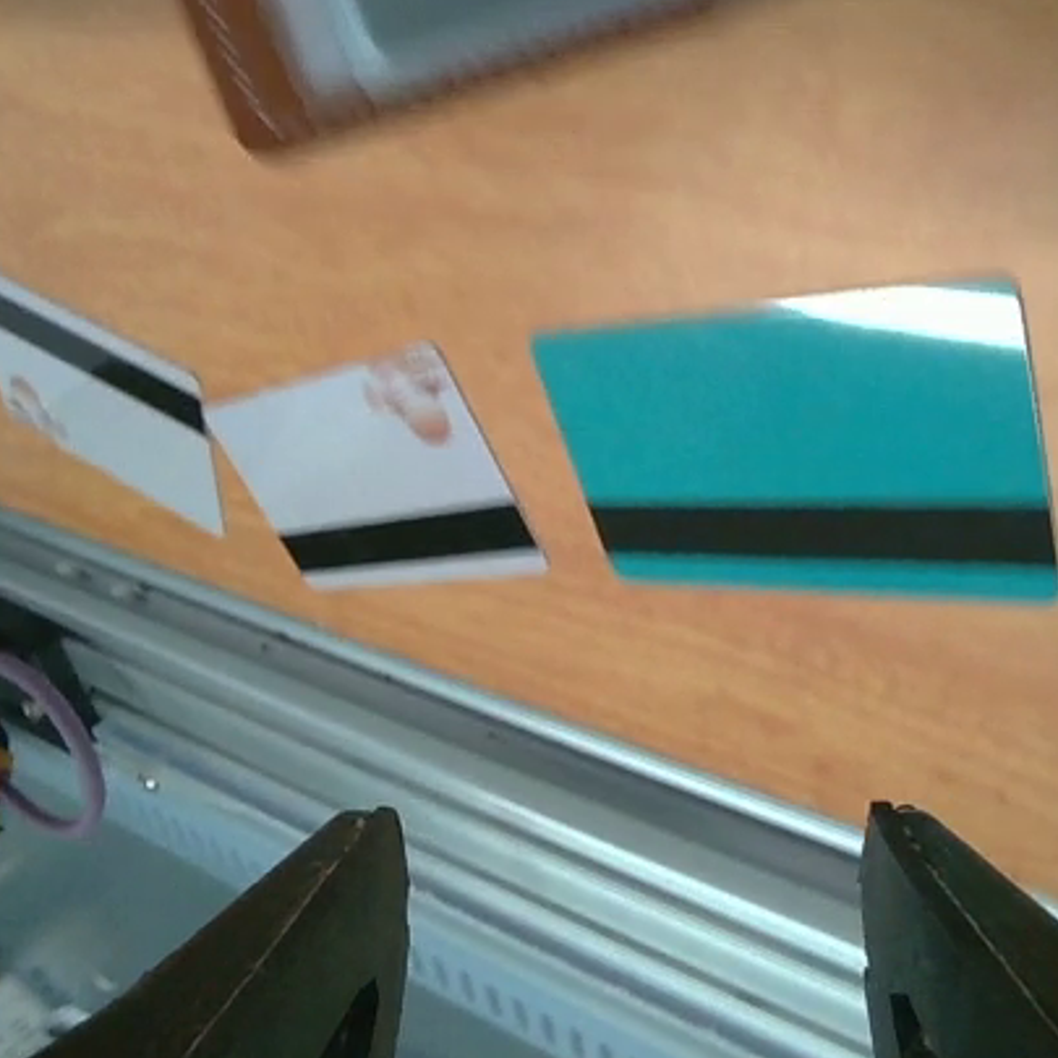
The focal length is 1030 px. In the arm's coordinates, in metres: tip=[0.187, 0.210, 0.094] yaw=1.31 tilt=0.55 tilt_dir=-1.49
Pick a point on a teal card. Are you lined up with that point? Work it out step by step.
Teal card: pixel (829, 440)
Spot straight below the gripper: (918, 433)
Gap right in the image: about -0.014 m
Gap up in the image: about -0.006 m
Image right, in the arm's axes = (cos(yaw), sin(yaw)) = (cos(1.31), sin(1.31)) = (0.258, 0.966)
Image up, in the arm's axes = (-sin(yaw), cos(yaw)) = (-0.966, 0.258)
Move = gap right * image right + gap up * image up = -0.014 * (0.258, 0.966) + (-0.006) * (-0.966, 0.258) = (0.002, -0.015) m
New position = tip + move = (0.187, 0.210) + (0.002, -0.015) = (0.189, 0.195) m
Distance to move = sqrt(0.002^2 + (-0.015)^2) = 0.015 m
Lined up (within 0.02 m)? 0.015 < 0.02, so yes
